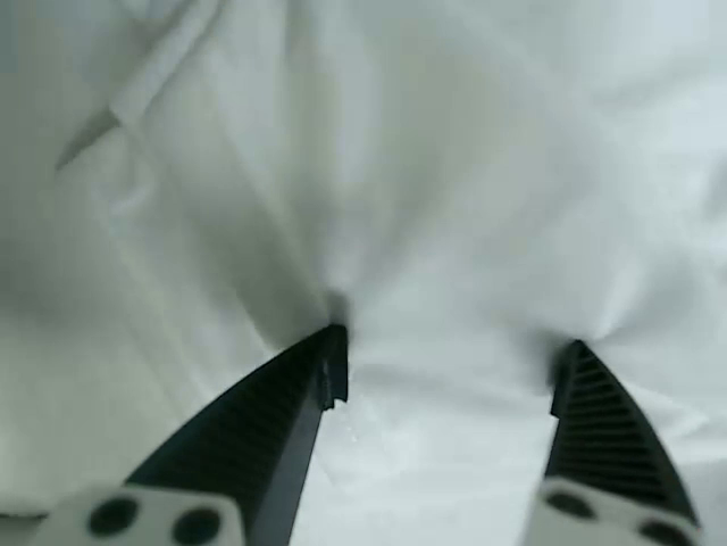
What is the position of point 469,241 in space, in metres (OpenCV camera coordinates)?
(0.020, -0.007, 0.108)

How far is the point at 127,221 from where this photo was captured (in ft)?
0.359

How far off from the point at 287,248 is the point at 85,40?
0.173 ft

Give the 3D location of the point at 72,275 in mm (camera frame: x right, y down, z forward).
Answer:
(-68, 1, 116)

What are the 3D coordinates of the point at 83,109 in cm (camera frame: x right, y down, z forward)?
(-5.6, -3.1, 9.8)

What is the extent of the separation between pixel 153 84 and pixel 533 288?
86 mm

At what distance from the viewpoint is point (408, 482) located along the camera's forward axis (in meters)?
0.143

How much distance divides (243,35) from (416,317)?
0.067m

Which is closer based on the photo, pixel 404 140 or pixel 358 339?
pixel 404 140

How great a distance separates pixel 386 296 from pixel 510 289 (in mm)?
27

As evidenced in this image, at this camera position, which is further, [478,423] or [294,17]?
[478,423]

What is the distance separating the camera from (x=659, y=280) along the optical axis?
108mm

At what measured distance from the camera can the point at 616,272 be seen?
4.27 inches

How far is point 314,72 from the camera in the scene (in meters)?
0.094

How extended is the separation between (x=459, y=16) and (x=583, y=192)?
41 millimetres

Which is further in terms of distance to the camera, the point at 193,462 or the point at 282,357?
the point at 282,357

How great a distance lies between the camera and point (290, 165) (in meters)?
0.102

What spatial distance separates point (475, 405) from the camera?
12.9 cm

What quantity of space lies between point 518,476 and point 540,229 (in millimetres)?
72

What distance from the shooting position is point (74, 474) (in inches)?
5.80

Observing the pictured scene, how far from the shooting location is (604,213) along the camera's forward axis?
10.3 cm
